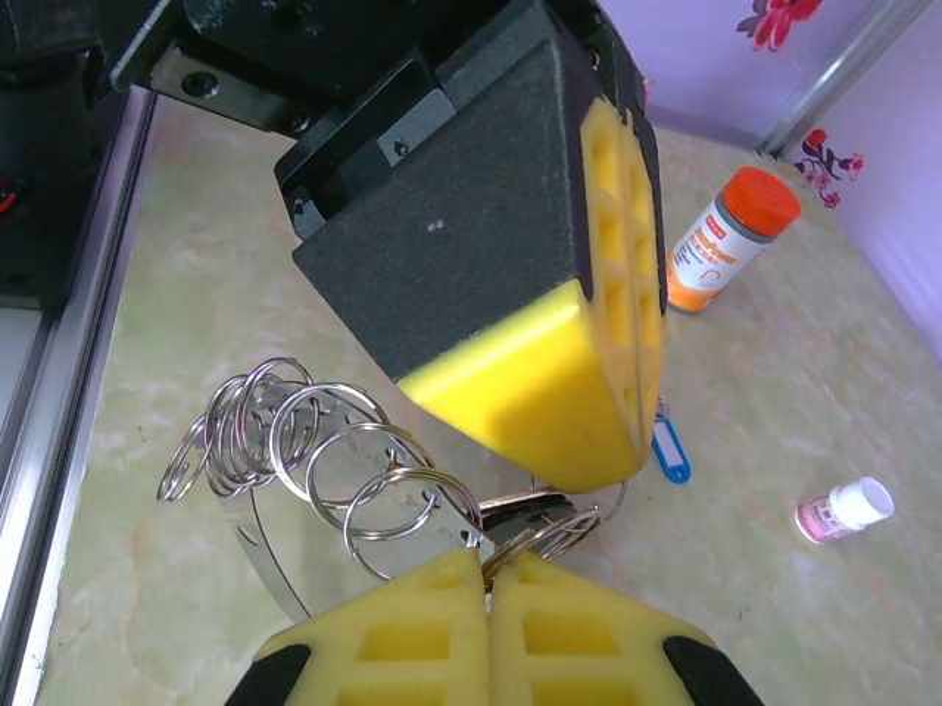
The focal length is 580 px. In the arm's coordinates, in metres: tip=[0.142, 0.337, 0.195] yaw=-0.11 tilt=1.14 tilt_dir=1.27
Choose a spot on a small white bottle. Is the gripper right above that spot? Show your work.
Small white bottle: pixel (839, 514)
Going straight down, the gripper lands: below the image
Error right in the image ~ 0.295 m
Error up in the image ~ 0.109 m
Image right, in the arm's axes = (cos(yaw), sin(yaw)) = (cos(-0.11), sin(-0.11)) = (0.994, -0.110)
Image up, in the arm's axes = (-sin(yaw), cos(yaw)) = (0.110, 0.994)
Move = error right * image right + error up * image up = 0.295 * (0.994, -0.110) + 0.109 * (0.110, 0.994) = (0.305, 0.076) m
New position = tip + move = (0.142, 0.337) + (0.305, 0.076) = (0.447, 0.413) m
Length of the move = sqrt(0.305**2 + 0.076**2) = 0.314 m
Lined up (within 0.02 m)? 0.314 >= 0.02, so no
